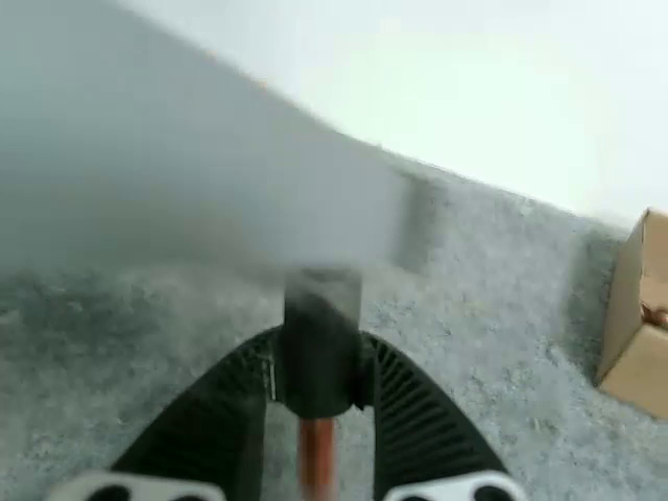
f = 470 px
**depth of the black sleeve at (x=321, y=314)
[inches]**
4.4

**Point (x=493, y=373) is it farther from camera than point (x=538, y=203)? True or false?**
False

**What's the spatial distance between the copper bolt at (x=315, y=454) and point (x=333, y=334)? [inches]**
1.4

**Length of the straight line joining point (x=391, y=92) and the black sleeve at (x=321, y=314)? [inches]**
15.2

